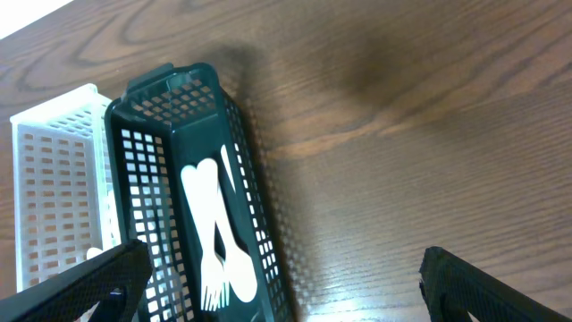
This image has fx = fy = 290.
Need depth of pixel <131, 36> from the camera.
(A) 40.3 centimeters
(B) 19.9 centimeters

A

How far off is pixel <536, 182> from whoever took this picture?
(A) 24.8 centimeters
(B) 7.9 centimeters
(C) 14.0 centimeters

A

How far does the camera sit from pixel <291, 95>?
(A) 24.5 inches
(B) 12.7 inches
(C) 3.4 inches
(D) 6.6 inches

B

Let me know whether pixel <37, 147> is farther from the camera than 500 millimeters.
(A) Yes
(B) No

B

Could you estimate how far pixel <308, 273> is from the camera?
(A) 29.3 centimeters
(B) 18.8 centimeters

A

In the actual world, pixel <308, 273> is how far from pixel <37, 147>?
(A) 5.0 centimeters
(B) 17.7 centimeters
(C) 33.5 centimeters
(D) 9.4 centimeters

C

